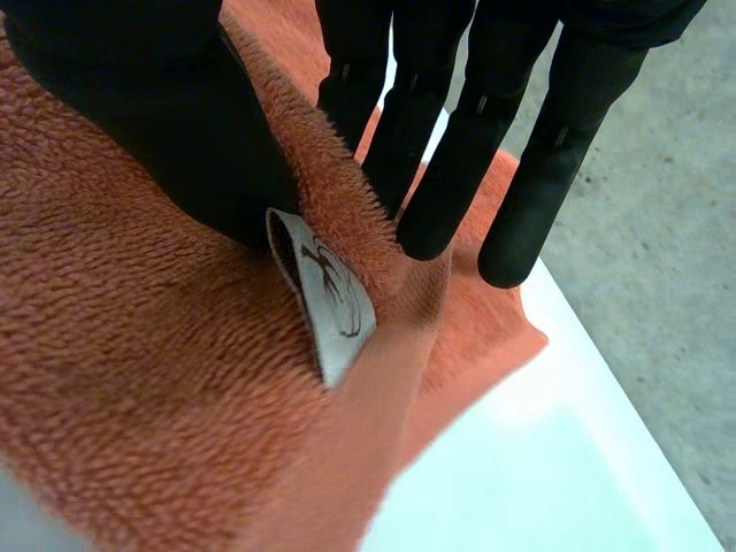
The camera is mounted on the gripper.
Give the 3D distance separating pixel (585,159) and pixel (622,128). In centimetres, please.
approx 4.0 cm
Is pixel (679,246) nearer than 30 cm to the camera or not?
No.
Give the depth of pixel (585,159) relative to the camera. In centimetres, please.
The camera is 43.8 cm from pixel (585,159).
Give me the range from the camera to pixel (622,113). In centimetres, please.
I'd say 42.0 cm.
Please give distance of pixel (629,122) from pixel (622,113). In centimetres, please.
Looks like 1.1 cm.
